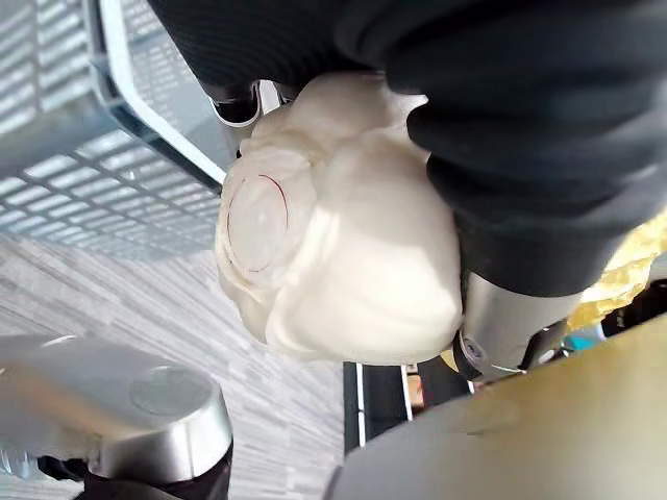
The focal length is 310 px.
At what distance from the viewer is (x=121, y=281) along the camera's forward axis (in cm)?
85.3

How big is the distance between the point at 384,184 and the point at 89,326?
951 mm

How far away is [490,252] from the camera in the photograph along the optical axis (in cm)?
6.5

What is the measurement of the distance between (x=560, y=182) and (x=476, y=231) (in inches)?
0.65

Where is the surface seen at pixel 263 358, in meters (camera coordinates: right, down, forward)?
(-0.359, 0.447, 1.421)

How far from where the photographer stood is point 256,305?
81mm

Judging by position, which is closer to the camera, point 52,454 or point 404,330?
point 404,330

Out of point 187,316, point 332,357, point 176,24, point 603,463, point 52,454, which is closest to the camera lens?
point 176,24

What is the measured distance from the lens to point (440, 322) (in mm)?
77

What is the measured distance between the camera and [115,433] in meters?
0.204

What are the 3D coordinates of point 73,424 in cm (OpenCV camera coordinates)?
(-17.8, 10.9, 20.7)

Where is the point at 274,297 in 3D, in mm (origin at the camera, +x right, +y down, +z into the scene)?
(-17, 9, 76)

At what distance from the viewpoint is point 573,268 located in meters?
0.060

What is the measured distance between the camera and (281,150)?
73mm

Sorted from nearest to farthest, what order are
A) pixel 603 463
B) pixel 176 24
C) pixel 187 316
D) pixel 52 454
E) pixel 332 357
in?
pixel 176 24 < pixel 332 357 < pixel 603 463 < pixel 52 454 < pixel 187 316

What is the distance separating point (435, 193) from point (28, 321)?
0.903 m

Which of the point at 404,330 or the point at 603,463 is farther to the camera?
the point at 603,463

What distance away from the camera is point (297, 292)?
7.4cm

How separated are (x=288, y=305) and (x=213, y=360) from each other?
1190 mm

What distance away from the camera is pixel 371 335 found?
0.074 meters

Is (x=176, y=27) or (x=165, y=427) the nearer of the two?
(x=176, y=27)

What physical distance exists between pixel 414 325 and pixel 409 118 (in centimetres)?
4.6

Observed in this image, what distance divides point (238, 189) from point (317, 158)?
22 mm
